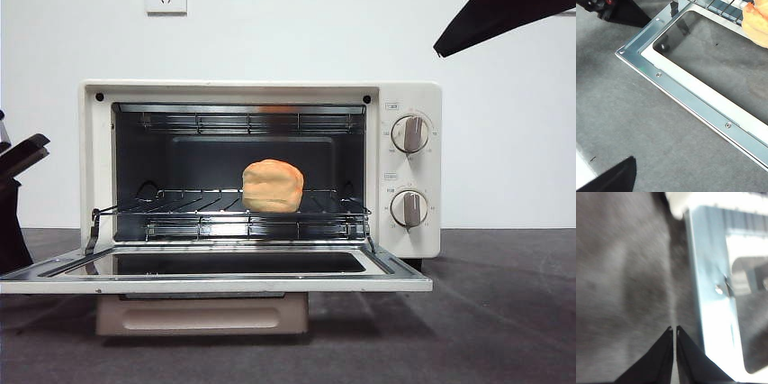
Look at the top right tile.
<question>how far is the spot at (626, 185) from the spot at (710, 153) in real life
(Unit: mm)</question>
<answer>~211 mm</answer>
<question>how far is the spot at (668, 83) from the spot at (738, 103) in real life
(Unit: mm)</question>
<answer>~97 mm</answer>
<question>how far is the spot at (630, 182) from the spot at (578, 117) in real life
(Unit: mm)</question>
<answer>~303 mm</answer>
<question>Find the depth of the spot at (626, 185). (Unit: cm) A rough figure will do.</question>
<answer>~11 cm</answer>
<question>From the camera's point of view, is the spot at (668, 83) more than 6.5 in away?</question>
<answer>Yes</answer>
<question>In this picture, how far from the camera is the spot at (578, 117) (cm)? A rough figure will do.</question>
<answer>~39 cm</answer>
